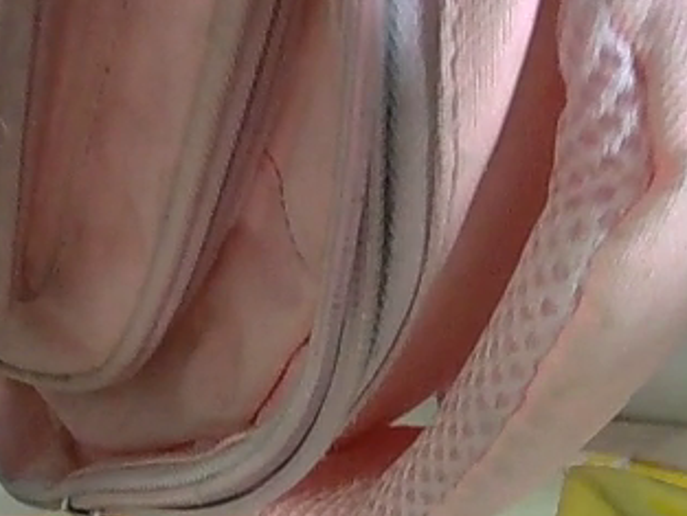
For the point at (668, 121) and the point at (503, 220), which is farther from the camera?
=> the point at (503, 220)
State how much farther from the camera the point at (7, 323) is than the point at (372, 143).
=> approx. 8.7 cm
Would you say the point at (367, 416) sits under 20 cm away from the camera?
=> yes
Taking depth into account, what's the distance between the point at (503, 220) and the point at (372, 143)?
=> approx. 2.3 cm
